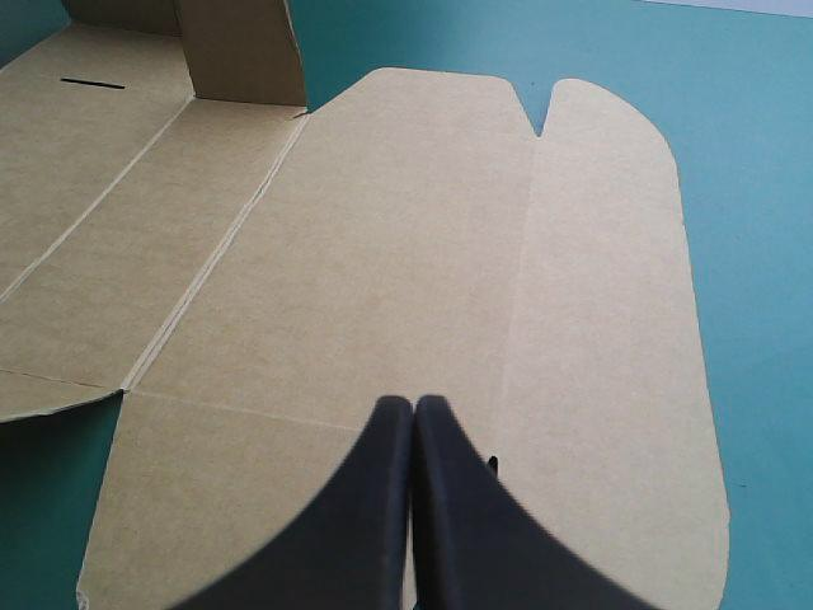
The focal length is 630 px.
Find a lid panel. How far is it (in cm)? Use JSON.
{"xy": [421, 243], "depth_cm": 39.5}
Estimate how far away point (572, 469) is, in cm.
28.7
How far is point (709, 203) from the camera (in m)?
0.427
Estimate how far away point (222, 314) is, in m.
0.351
